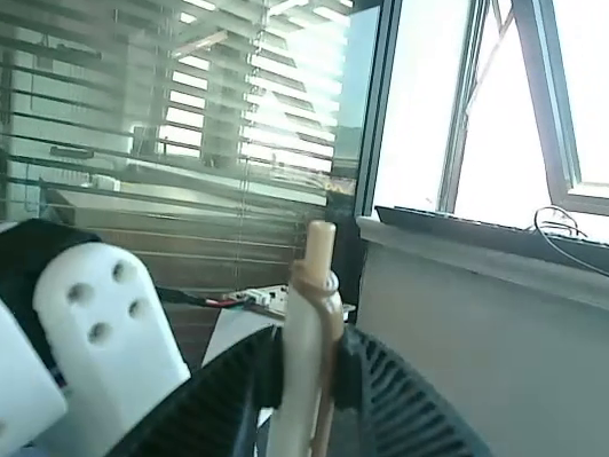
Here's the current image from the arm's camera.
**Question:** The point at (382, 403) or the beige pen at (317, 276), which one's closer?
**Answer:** The point at (382, 403) is closer.

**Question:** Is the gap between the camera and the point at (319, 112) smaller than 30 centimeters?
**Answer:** Nope

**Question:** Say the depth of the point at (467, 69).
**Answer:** It's 84.2 centimeters away.

